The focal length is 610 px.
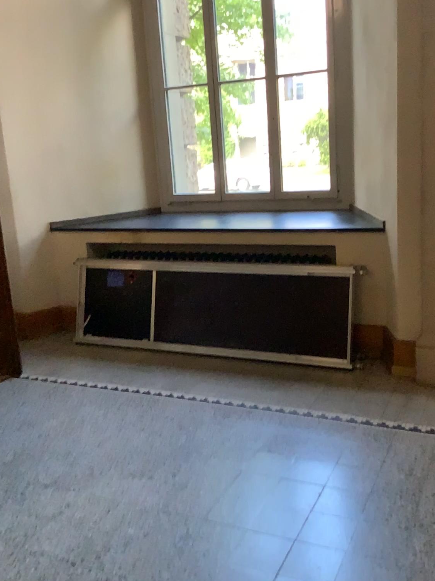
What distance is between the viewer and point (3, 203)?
4.47m

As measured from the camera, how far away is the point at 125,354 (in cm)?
469

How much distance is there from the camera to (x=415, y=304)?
3678 mm

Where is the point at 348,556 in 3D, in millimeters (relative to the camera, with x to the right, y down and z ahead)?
(477, 967, 2259)

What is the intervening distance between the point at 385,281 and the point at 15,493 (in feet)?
8.37

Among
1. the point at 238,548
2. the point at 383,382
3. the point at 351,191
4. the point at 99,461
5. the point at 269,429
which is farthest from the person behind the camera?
the point at 351,191

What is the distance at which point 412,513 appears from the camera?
2.47 m

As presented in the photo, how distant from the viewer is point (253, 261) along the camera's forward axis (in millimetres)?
4532

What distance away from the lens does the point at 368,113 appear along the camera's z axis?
3.90 meters

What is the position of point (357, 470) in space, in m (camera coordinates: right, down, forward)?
(0.64, 0.82, 2.83)

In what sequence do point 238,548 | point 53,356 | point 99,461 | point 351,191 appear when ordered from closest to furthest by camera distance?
point 238,548 < point 99,461 < point 351,191 < point 53,356

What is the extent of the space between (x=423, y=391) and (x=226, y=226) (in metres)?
1.86

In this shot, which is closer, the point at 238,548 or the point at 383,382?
the point at 238,548

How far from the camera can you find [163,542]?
243 centimetres

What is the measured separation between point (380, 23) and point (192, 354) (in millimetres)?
2555

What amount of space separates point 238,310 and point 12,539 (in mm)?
2277

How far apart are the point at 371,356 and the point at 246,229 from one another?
1268mm

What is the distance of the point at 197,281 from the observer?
4.52 meters

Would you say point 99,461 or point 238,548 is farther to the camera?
point 99,461

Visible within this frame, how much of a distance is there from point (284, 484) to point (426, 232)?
1.71 meters

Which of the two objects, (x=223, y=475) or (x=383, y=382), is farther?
(x=383, y=382)

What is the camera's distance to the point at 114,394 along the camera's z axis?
12.9 feet

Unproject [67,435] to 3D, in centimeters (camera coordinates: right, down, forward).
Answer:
(-81, 78, 340)
